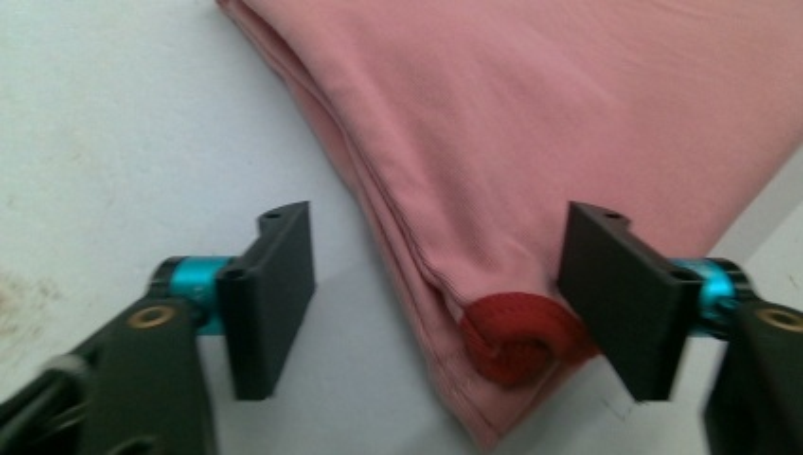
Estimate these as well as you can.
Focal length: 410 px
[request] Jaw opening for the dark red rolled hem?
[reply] About 0.9 in
